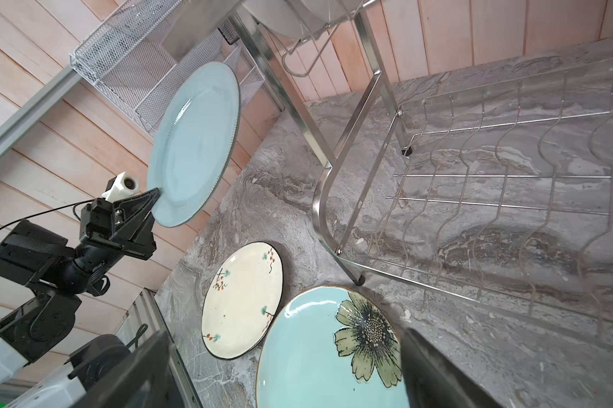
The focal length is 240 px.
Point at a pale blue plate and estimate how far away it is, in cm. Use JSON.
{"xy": [195, 137], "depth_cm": 34.4}
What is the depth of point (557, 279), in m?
0.227
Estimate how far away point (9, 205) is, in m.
0.518
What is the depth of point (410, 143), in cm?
42.2
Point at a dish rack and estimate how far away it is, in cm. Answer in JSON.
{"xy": [122, 60], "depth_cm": 53.2}
